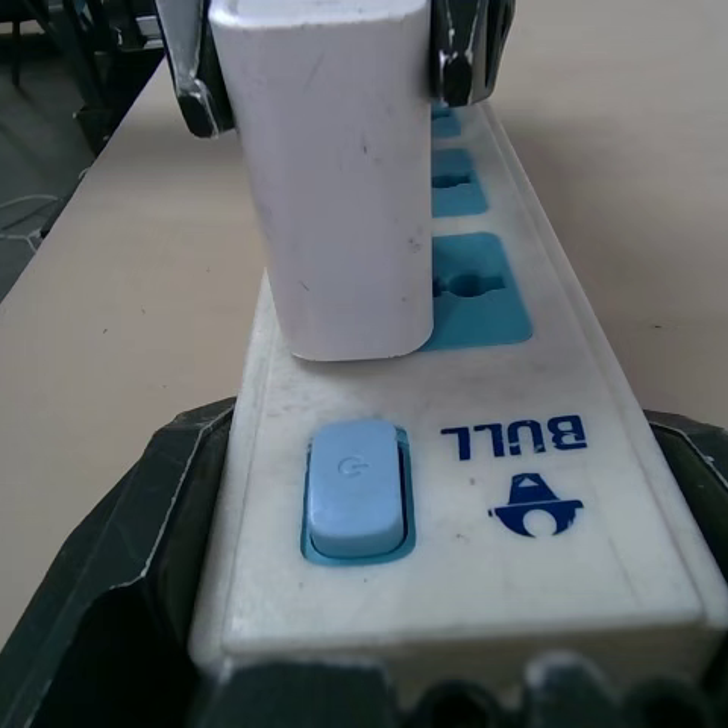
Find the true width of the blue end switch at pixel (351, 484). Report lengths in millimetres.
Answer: 13 mm
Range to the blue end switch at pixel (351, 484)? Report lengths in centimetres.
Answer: 6.8 cm
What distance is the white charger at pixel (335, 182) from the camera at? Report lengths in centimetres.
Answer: 7.2 cm
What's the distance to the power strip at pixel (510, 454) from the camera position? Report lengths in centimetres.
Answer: 7.4 cm
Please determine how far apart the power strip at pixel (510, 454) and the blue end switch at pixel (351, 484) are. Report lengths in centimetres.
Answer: 2.0 cm
